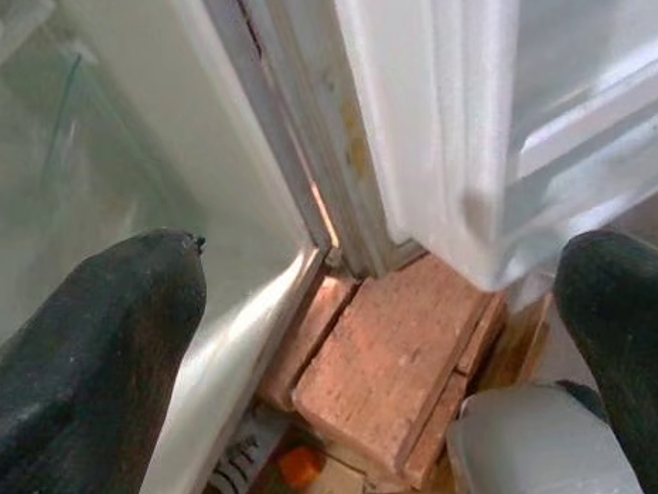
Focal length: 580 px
**What depth does the camera see pixel (261, 426) at?
1. 0.602 m
2. 1.231 m
3. 0.861 m**
1

**How far does pixel (466, 231) lie from the point of view of this shot?
1. 0.032 m
2. 0.308 m
3. 0.068 m
4. 0.145 m**
2

**Does pixel (422, 344) sit beyond the 0.3 m mark from the camera?
1. No
2. Yes**
2

**So how far away from us is pixel (98, 363) in this picture?
1. 0.034 m
2. 0.122 m
3. 0.018 m
4. 0.064 m**
4

**Not the pixel distance, the real one: how far is pixel (64, 167) from pixel (98, 363)?
1. 0.947 m
2. 0.535 m
3. 0.302 m**
3

**What's the depth to pixel (99, 431)?
1. 0.010 m
2. 0.067 m
3. 0.036 m
4. 0.019 m**
2

**Between pixel (566, 153) and pixel (64, 167), how much farther out is the latter?
1. 0.061 m
2. 0.018 m
3. 0.009 m
4. 0.033 m**
1

**I need the actual distance from pixel (466, 231) to pixel (566, 153), not the on-screen one.
1. 0.066 m
2. 0.038 m**
1

